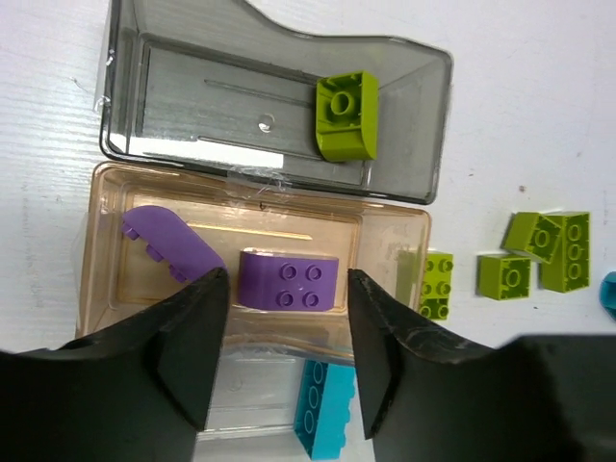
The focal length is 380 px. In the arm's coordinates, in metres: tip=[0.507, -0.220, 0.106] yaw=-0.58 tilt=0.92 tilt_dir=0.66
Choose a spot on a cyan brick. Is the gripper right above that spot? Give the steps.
Cyan brick: at (325, 409)
Going straight down, the gripper lands at: (242, 259)
Gap right in the image ~ 0.046 m
Gap up in the image ~ -0.090 m
Image right, in the arm's axes = (cos(yaw), sin(yaw)) = (cos(-0.58), sin(-0.58)) = (0.836, -0.548)
Image up, in the arm's axes = (-sin(yaw), cos(yaw)) = (0.548, 0.836)
Move = gap right * image right + gap up * image up = 0.046 * (0.836, -0.548) + (-0.090) * (0.548, 0.836) = (-0.011, -0.100) m
Target = tip + move = (0.507, -0.220) + (-0.011, -0.100) = (0.496, -0.320) m
Distance to move = sqrt((-0.011)**2 + (-0.100)**2) = 0.101 m
Lined up (within 0.02 m)? 0.101 >= 0.02, so no
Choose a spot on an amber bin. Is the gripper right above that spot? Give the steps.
Amber bin: at (94, 245)
Going straight down, the gripper lands at: (242, 259)
Gap right in the image ~ -0.070 m
Gap up in the image ~ 0.012 m
Image right, in the arm's axes = (cos(yaw), sin(yaw)) = (cos(-0.58), sin(-0.58)) = (0.836, -0.548)
Image up, in the arm's axes = (-sin(yaw), cos(yaw)) = (0.548, 0.836)
Move = gap right * image right + gap up * image up = -0.070 * (0.836, -0.548) + 0.012 * (0.548, 0.836) = (-0.052, 0.048) m
Target = tip + move = (0.507, -0.220) + (-0.052, 0.048) = (0.455, -0.172) m
Distance to move = sqrt((-0.052)**2 + 0.048**2) = 0.071 m
Lined up (within 0.02 m)? 0.071 >= 0.02, so no
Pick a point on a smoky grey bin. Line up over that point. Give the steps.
Smoky grey bin: at (438, 125)
Going straight down, the gripper lands at: (242, 259)
Gap right in the image ~ 0.092 m
Gap up in the image ~ 0.072 m
Image right, in the arm's axes = (cos(yaw), sin(yaw)) = (cos(-0.58), sin(-0.58)) = (0.836, -0.548)
Image up, in the arm's axes = (-sin(yaw), cos(yaw)) = (0.548, 0.836)
Move = gap right * image right + gap up * image up = 0.092 * (0.836, -0.548) + 0.072 * (0.548, 0.836) = (0.116, 0.010) m
Target = tip + move = (0.507, -0.220) + (0.116, 0.010) = (0.623, -0.210) m
Distance to move = sqrt(0.116**2 + 0.010**2) = 0.116 m
Lined up before the move (within 0.02 m)? 0.116 >= 0.02, so no
